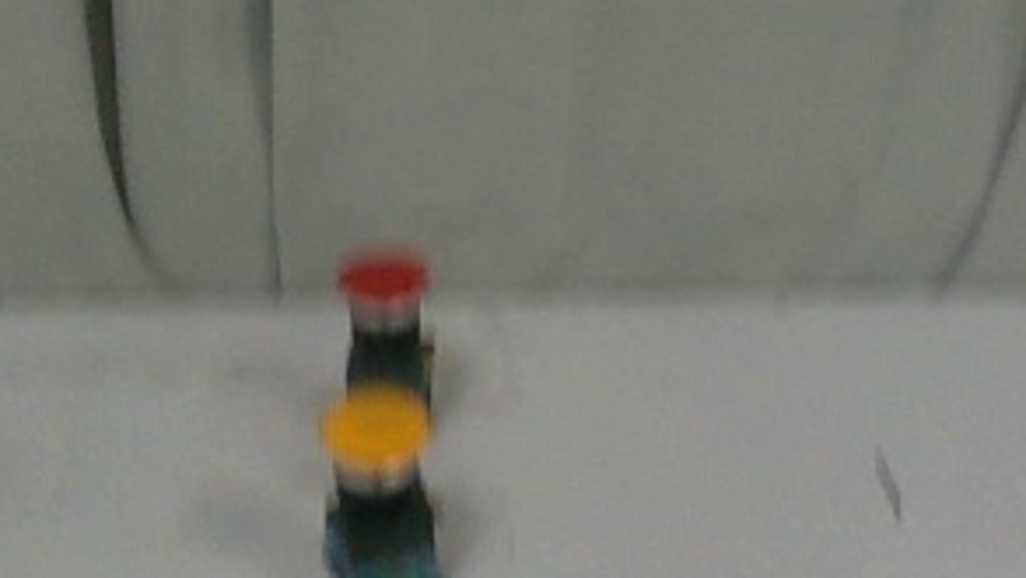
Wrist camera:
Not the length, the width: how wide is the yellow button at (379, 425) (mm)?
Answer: 35
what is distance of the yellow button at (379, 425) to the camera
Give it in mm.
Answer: 474
